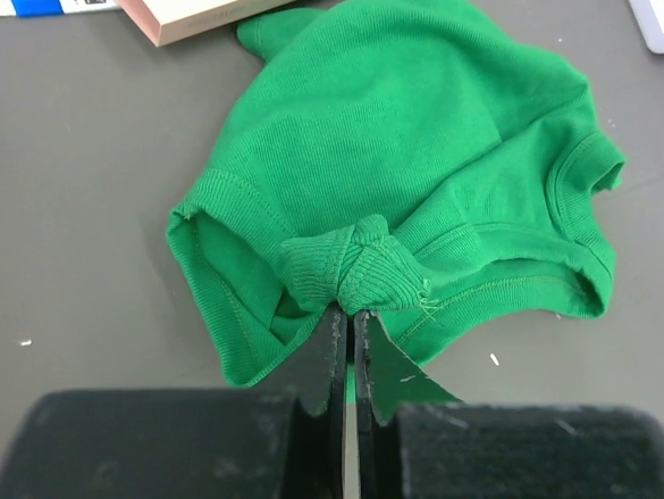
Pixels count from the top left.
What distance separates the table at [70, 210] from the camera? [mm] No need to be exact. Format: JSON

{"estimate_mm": 227}

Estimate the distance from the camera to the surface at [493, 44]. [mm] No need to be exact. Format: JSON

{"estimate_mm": 253}

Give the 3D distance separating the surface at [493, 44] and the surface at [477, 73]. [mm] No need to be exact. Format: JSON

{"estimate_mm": 18}

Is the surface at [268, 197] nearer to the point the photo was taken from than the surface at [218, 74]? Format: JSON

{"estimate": true}

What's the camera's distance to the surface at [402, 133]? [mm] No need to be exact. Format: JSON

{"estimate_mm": 241}

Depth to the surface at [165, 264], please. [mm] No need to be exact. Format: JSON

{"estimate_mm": 232}

